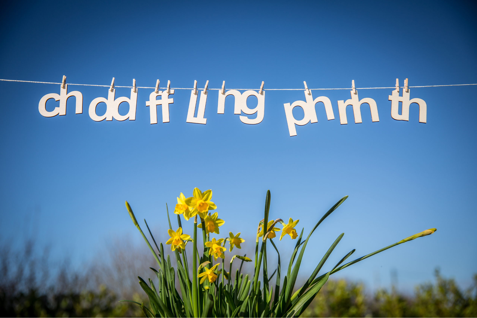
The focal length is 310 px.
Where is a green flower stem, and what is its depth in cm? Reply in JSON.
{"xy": [141, 233], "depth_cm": 56.4}
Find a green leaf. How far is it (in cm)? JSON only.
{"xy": [301, 251], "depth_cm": 53.3}
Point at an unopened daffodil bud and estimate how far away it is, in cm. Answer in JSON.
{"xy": [418, 235], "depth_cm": 47.1}
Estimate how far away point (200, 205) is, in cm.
48.7
